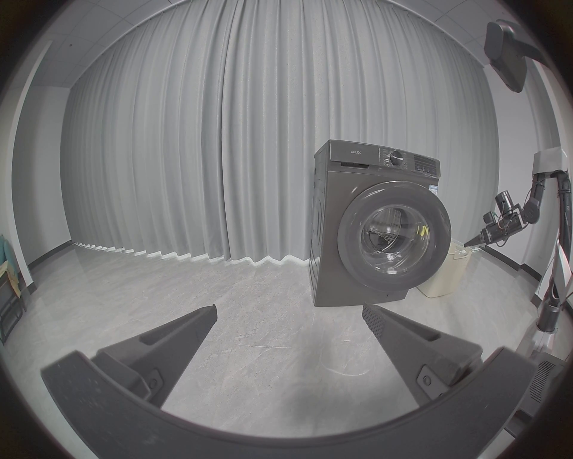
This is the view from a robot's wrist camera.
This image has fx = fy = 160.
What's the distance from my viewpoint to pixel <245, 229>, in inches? 47.8 in
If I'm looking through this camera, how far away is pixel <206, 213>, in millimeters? 1126 mm
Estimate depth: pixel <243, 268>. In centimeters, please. 119.9 cm
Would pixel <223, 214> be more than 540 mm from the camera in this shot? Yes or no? yes
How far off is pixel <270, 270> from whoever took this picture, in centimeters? 118.5 cm
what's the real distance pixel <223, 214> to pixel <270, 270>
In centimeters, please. 56.7 cm
